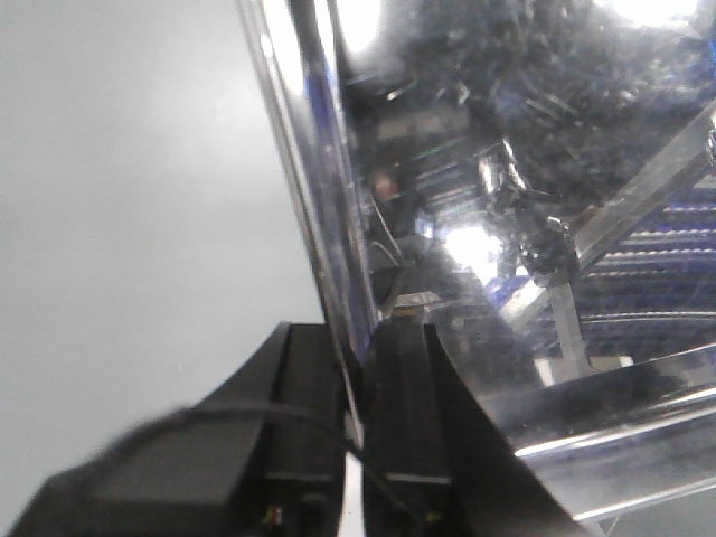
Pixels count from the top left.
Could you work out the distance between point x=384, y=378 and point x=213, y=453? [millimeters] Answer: It comes to 38 millimeters.
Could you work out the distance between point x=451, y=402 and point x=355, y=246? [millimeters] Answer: It comes to 57 millimeters.
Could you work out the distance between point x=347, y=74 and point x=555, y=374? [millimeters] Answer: It comes to 125 millimeters.
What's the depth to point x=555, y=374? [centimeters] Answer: Point x=555, y=374 sits about 19.5 centimeters away.
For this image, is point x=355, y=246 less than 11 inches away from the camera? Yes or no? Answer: yes
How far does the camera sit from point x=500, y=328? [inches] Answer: The depth is 7.4 inches.
